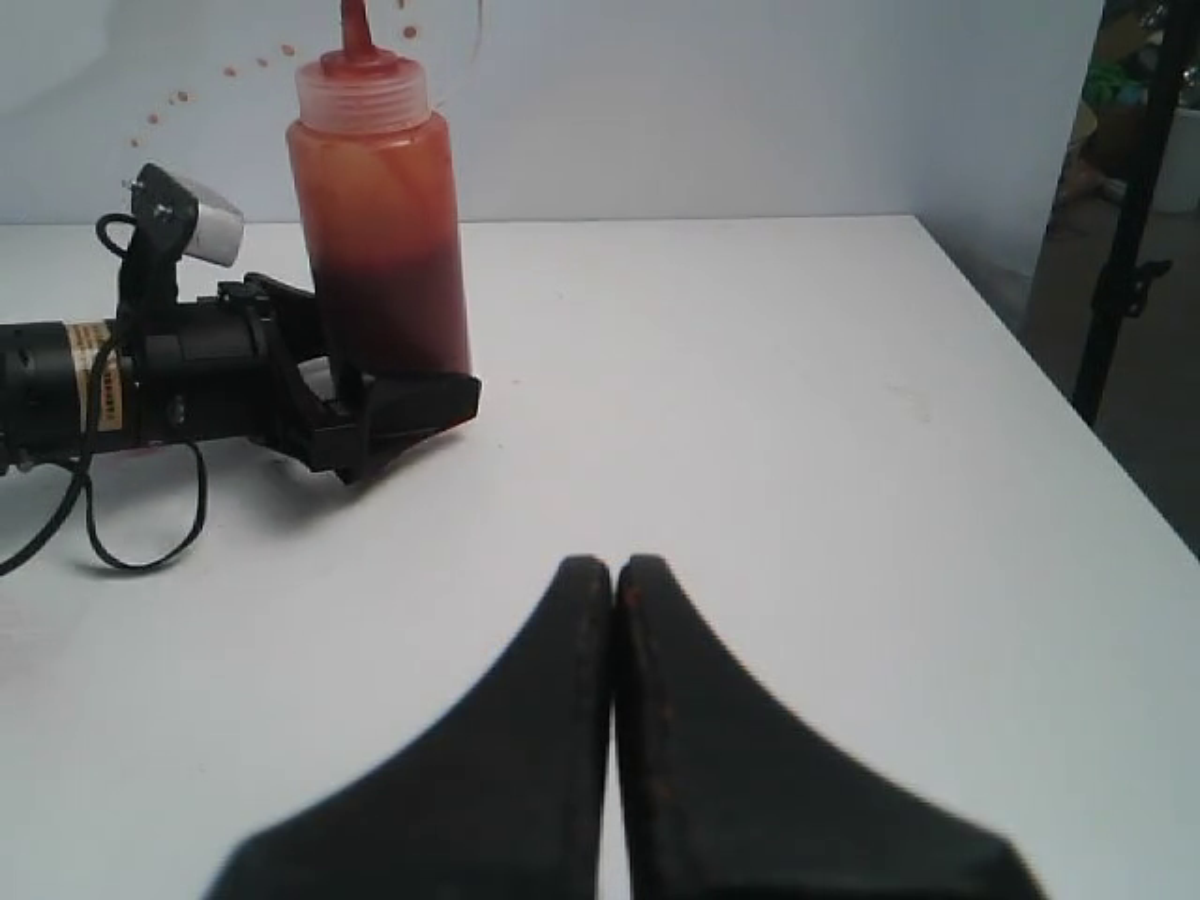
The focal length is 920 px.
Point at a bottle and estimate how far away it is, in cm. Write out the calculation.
Position in the image: (379, 225)
Edges: (298, 200), (454, 181)
Size in the image = √((454 − 298)² + (200 − 181)²) = 157 px
Physical size ≈ 7.3 cm
Depth = focal length × physical size / size in the image = 920 × 7.3 / 157 = 42.8 cm
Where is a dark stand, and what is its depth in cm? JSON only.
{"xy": [1125, 246], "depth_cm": 71.8}
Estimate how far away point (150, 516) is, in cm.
41.6
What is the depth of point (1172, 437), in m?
1.782
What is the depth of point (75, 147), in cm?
66.1
